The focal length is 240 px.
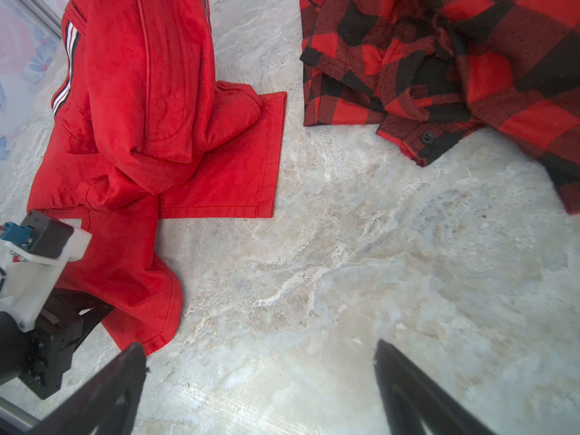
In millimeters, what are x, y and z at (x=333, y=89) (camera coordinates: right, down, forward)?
(52, -153, 318)

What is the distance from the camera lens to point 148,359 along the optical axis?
0.281 meters

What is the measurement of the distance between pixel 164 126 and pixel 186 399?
276mm

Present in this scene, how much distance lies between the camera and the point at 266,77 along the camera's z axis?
36.8cm

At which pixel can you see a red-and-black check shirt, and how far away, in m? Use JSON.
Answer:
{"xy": [496, 75], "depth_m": 0.239}

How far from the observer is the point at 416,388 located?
7.4 cm

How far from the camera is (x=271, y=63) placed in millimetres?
374

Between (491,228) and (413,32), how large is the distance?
208 mm

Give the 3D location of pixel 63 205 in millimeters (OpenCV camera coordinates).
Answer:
(-368, -19, 358)

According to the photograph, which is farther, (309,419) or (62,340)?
(309,419)

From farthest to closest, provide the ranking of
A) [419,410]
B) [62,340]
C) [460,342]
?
1. [460,342]
2. [62,340]
3. [419,410]

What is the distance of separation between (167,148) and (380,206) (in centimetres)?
23.3

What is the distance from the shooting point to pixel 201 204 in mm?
326

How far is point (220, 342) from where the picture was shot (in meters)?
0.272

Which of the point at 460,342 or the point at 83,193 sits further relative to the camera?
the point at 83,193

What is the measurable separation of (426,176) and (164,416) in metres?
0.379

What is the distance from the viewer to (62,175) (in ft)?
1.147

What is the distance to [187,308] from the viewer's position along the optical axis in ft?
0.951
